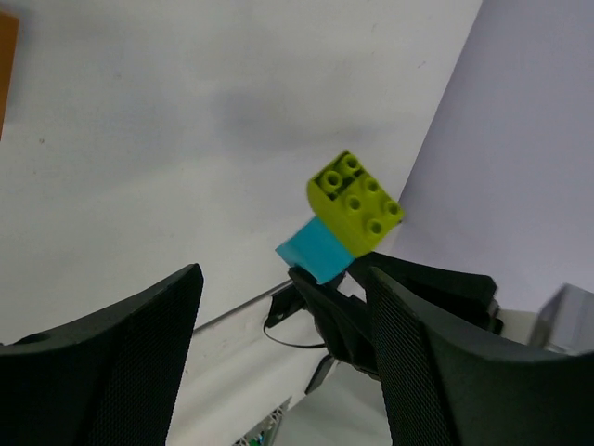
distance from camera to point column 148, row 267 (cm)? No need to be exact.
36
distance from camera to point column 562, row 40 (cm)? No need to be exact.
51
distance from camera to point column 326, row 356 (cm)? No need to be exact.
100
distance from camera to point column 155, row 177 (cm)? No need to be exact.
31
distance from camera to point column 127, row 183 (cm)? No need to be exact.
29
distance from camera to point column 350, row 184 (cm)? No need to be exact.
19
